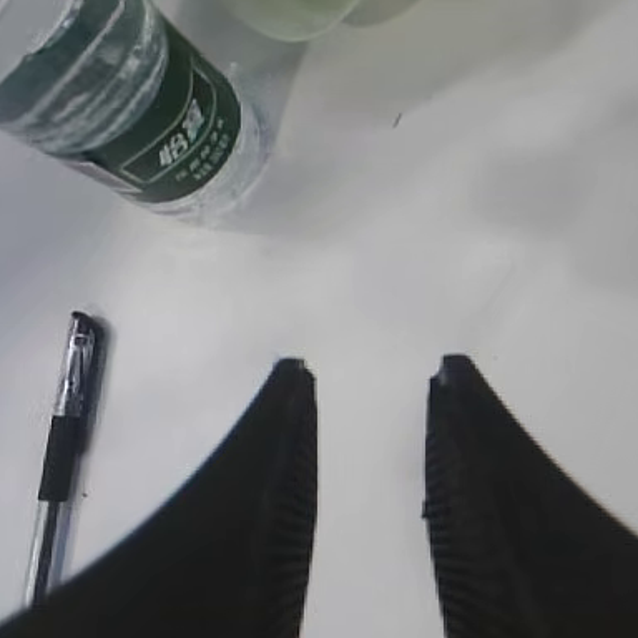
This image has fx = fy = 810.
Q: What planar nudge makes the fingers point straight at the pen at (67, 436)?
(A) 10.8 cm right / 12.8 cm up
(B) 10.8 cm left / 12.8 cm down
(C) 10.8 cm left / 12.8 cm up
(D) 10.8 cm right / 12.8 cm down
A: B
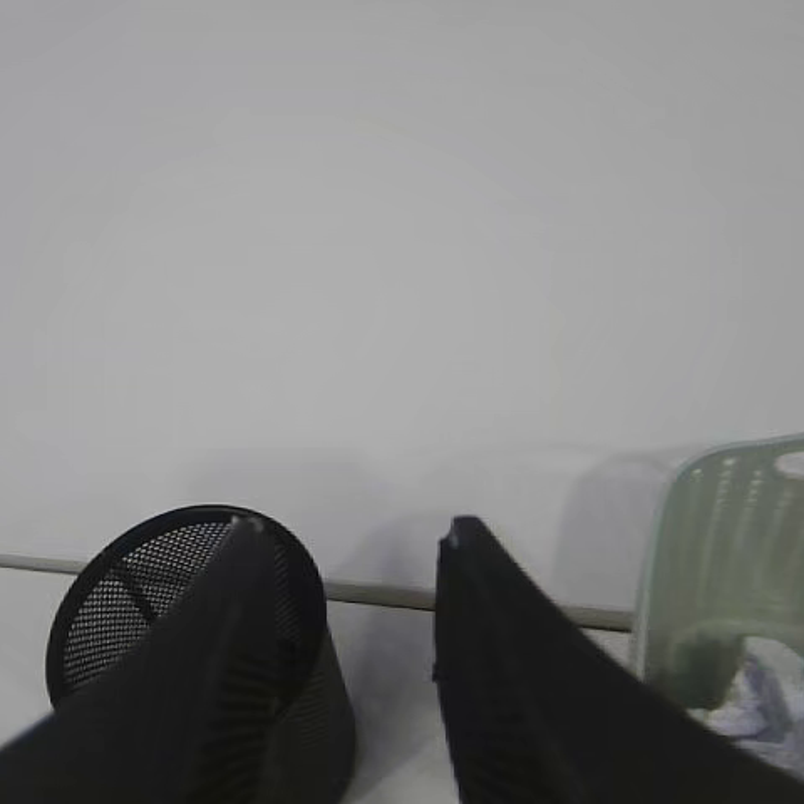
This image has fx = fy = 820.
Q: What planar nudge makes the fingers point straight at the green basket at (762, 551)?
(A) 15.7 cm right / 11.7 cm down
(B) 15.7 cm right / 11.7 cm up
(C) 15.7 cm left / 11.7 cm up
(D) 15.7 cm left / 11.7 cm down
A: A
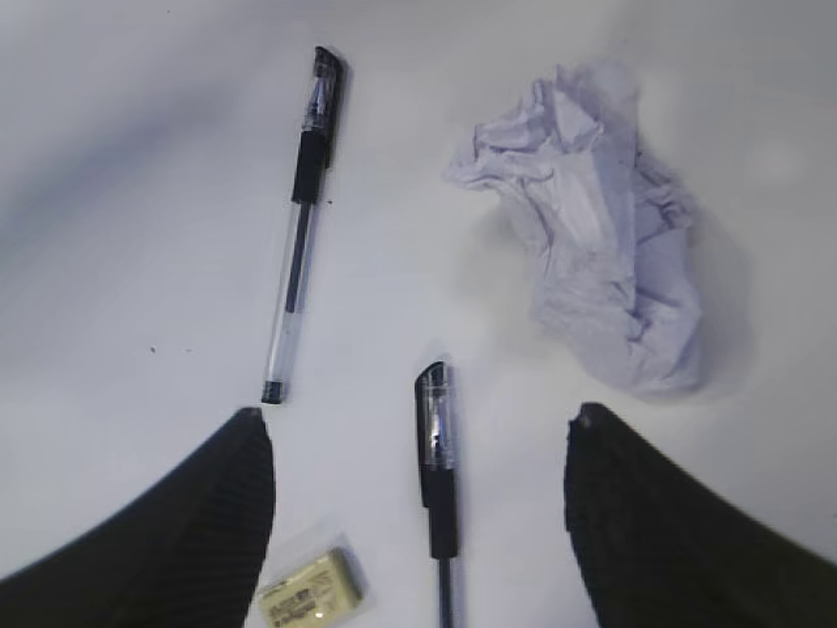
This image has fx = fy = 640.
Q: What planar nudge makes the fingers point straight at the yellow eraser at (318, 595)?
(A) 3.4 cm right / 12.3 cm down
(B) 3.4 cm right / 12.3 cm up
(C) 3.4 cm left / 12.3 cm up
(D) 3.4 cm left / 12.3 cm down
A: D
